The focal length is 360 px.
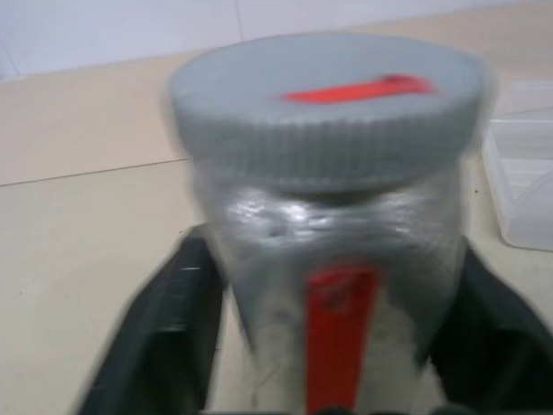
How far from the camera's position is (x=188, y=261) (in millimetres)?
72

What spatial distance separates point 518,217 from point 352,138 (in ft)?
0.476

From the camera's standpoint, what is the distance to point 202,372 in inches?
2.64

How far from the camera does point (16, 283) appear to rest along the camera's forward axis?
0.573ft

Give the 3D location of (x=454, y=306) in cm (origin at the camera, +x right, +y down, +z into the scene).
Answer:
(3.4, 1.9, 6.7)

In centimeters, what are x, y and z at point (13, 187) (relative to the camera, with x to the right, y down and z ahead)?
(-19.4, -1.5, 26.1)

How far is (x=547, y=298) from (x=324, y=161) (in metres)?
0.128

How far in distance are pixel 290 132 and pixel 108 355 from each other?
0.048m

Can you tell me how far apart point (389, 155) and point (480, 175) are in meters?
0.165

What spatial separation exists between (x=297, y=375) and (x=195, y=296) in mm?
24

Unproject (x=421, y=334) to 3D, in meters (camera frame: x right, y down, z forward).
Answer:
(0.026, 0.023, 0.064)

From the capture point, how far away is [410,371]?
6.8 cm

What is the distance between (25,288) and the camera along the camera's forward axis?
17.1 centimetres

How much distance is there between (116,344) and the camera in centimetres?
6.1

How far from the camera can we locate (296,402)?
0.070 meters

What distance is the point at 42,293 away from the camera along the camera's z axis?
0.166 m

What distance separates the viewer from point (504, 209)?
16.8 centimetres

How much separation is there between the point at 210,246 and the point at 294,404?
0.118 ft
